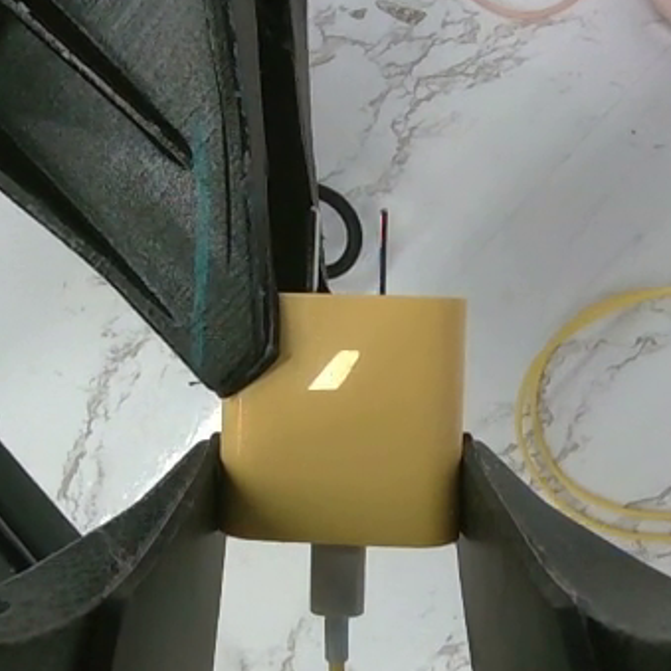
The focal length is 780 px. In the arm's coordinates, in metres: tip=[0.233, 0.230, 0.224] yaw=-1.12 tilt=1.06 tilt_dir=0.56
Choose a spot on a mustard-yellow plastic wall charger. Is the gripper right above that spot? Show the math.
Mustard-yellow plastic wall charger: pixel (341, 444)
Spot straight below the gripper: (342, 459)
Offset right in the image ≈ 0.004 m
Offset up in the image ≈ 0.002 m
Image right, in the arm's axes = (cos(yaw), sin(yaw)) = (cos(-1.12), sin(-1.12)) = (0.436, -0.900)
Image up, in the arm's axes = (-sin(yaw), cos(yaw)) = (0.900, 0.436)
Move = offset right * image right + offset up * image up = 0.004 * (0.436, -0.900) + 0.002 * (0.900, 0.436) = (0.004, -0.003) m
New position = tip + move = (0.233, 0.230) + (0.004, -0.003) = (0.237, 0.227) m
Distance to move = sqrt(0.004^2 + (-0.003)^2) = 0.005 m
Lined up (within 0.02 m)? 0.005 < 0.02, so yes
